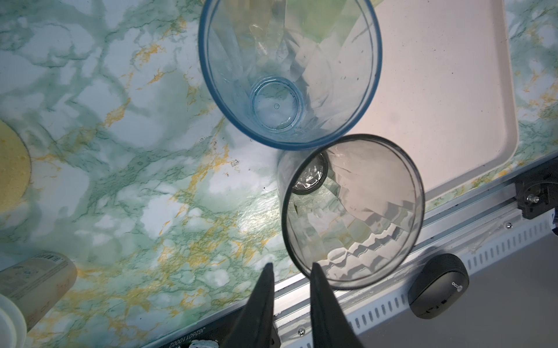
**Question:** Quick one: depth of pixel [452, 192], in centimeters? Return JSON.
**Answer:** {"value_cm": 28.7}

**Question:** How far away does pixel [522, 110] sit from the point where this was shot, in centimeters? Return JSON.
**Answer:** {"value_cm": 28.7}

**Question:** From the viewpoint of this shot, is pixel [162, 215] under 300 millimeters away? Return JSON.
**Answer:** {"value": true}

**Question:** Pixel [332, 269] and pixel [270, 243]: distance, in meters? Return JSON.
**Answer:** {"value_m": 0.143}

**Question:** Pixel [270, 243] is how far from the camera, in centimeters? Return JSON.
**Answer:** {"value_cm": 24.8}

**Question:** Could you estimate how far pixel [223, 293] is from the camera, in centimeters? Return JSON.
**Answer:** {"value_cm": 24.6}

